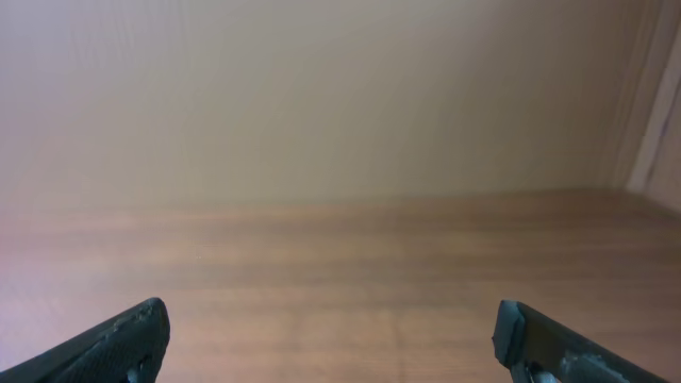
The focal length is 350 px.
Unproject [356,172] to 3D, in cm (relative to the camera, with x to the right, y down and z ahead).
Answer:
(3.6, -3.3, 62.5)

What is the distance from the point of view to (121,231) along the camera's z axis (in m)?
0.58

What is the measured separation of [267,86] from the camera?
0.56m

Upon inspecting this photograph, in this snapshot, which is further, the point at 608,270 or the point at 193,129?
the point at 193,129

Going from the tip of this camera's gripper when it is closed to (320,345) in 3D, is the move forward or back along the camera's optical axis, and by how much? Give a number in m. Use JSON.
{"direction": "forward", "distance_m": 0.239}

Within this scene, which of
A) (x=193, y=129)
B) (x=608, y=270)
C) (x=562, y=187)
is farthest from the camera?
(x=562, y=187)

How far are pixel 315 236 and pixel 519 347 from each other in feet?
1.47

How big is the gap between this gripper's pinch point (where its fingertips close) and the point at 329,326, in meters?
0.28

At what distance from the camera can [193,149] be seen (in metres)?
0.60

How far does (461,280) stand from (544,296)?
87 millimetres

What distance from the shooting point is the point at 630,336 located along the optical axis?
0.32m

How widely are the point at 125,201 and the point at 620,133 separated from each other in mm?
903

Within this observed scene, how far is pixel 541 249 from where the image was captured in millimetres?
461

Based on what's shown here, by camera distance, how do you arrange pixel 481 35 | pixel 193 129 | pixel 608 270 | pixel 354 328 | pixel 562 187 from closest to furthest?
1. pixel 354 328
2. pixel 608 270
3. pixel 481 35
4. pixel 193 129
5. pixel 562 187

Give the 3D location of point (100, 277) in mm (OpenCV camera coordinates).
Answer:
(-318, 116, 460)

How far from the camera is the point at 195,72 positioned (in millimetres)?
555

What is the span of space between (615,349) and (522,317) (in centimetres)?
32.6

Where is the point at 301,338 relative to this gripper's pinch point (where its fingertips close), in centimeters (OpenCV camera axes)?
(-3.5, 11.2, 24.7)

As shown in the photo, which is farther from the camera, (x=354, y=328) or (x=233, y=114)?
(x=233, y=114)

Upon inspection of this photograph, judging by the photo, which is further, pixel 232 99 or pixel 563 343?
pixel 232 99

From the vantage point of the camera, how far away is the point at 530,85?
0.57m

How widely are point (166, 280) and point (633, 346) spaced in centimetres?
51.0

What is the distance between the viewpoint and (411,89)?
0.57m

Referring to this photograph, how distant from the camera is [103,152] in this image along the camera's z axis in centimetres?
60.4

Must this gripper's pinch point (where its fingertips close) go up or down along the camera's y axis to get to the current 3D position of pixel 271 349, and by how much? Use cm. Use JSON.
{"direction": "down", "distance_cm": 11.8}

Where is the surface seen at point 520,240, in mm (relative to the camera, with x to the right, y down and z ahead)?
(259, 70, 483)

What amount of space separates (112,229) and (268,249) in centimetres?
30.0
